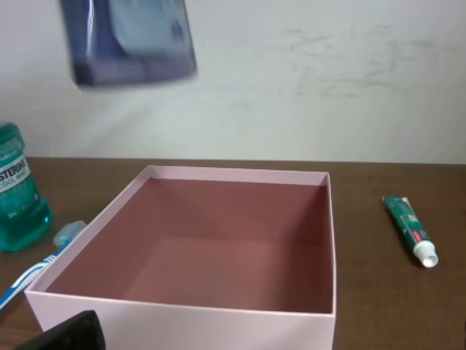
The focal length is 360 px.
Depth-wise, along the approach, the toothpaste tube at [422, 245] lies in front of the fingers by 10 inches.
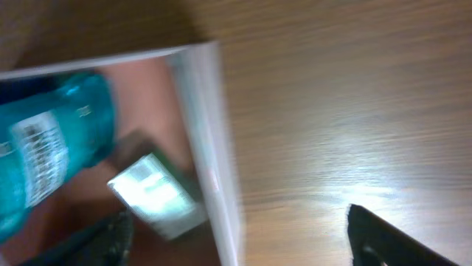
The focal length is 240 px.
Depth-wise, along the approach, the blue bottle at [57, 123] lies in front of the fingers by 3 inches.
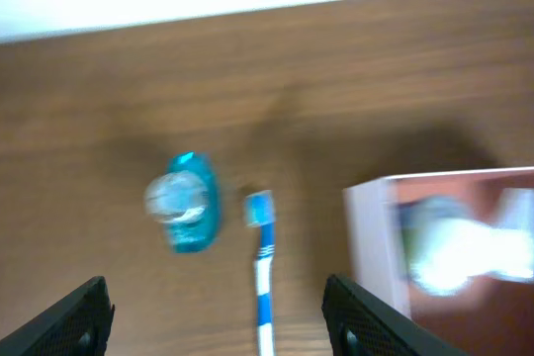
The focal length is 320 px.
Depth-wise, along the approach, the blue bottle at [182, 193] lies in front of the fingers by 4 inches.
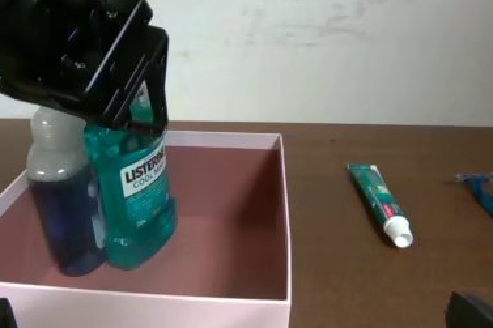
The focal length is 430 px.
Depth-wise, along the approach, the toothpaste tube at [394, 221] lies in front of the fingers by 10 inches.
